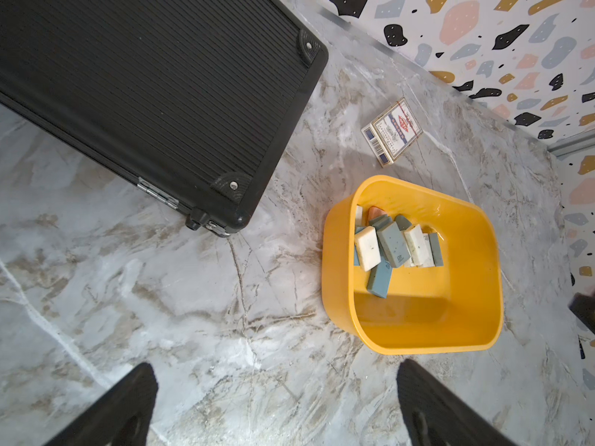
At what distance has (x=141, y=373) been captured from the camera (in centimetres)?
8.1

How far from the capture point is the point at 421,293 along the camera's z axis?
14.02 inches

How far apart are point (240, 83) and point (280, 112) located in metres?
0.04

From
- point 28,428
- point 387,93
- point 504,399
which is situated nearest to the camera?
point 28,428

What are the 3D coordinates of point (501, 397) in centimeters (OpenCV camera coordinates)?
(32.2, 25.9, 41.7)

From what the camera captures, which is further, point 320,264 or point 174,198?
point 320,264

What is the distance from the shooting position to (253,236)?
10.05 inches

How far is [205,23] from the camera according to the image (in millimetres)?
200

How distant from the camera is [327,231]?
0.916 ft

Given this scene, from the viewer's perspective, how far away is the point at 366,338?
0.738 ft

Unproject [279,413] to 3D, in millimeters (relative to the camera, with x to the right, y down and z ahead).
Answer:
(-18, 175, 240)

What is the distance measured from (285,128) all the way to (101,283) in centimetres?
19.4

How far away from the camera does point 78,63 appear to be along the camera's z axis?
6.10 inches

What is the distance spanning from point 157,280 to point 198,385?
3.68 inches

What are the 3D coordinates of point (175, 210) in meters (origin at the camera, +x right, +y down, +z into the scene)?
(-0.113, -0.011, 0.222)

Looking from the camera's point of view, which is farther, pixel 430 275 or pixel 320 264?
pixel 430 275

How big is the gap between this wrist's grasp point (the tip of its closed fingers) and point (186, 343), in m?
0.15

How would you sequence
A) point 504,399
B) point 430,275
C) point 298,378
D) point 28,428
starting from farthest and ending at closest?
point 504,399, point 430,275, point 298,378, point 28,428

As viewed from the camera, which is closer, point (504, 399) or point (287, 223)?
point (287, 223)

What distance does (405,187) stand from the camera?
0.28 meters

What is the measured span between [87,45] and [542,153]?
0.84m

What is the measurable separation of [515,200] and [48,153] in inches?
28.21

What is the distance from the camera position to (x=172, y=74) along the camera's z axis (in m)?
0.18

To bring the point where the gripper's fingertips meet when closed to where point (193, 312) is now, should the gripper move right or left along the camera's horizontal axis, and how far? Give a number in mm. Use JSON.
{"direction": "left", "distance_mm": 86}

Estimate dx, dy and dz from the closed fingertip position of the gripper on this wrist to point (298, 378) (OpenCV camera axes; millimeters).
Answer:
(8, 96, 162)

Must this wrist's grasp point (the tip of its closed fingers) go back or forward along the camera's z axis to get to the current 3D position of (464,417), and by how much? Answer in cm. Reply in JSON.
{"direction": "back", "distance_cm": 2.5}

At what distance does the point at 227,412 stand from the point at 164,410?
0.179ft
